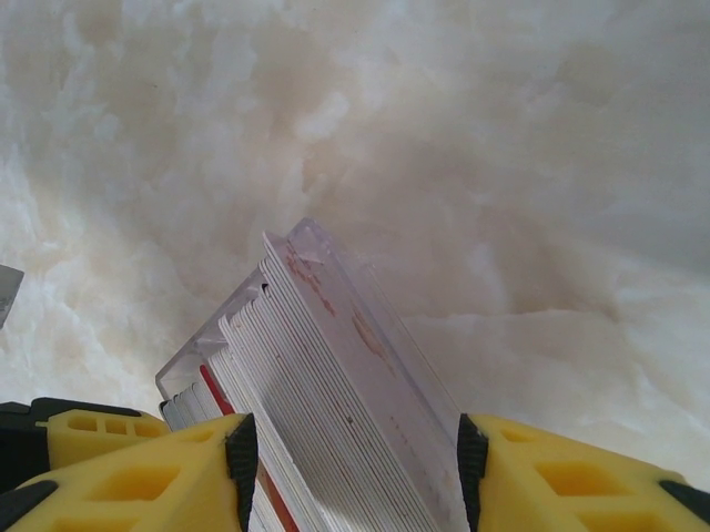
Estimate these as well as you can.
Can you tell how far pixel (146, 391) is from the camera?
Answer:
0.233 m
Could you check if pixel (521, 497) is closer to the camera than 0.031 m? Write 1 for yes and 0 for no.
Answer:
0
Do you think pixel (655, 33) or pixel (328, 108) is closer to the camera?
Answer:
pixel (655, 33)
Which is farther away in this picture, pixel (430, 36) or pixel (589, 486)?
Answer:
pixel (430, 36)
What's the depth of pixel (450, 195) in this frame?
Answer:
0.157 m
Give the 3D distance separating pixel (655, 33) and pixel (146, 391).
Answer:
0.264 m
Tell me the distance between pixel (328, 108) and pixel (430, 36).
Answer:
0.047 m
